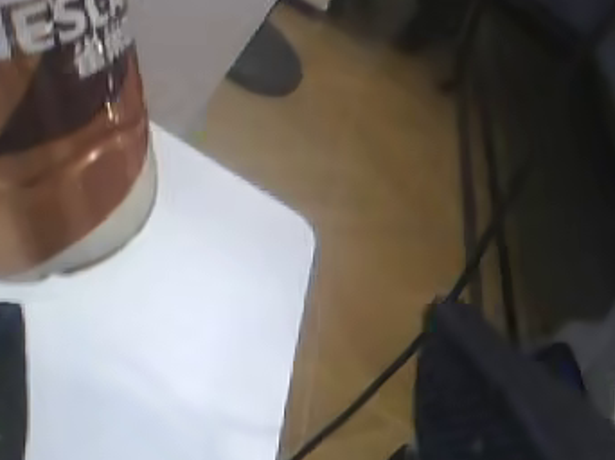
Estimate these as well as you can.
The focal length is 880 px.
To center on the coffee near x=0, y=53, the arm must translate left.
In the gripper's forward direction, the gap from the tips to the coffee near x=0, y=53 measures 3.3 inches.
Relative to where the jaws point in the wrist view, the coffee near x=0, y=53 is 0.8 inches up.
